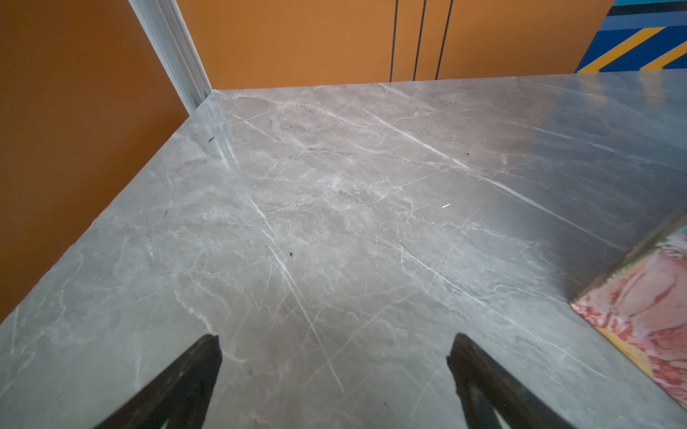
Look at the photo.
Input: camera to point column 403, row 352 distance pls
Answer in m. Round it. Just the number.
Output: 0.15
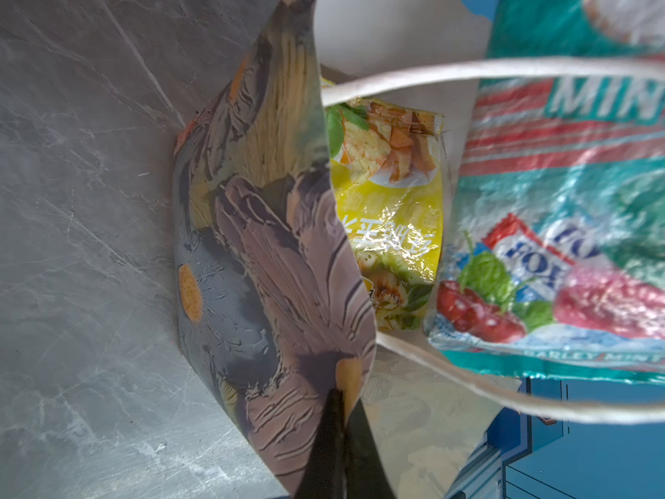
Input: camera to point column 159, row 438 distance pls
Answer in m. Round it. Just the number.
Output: 0.27
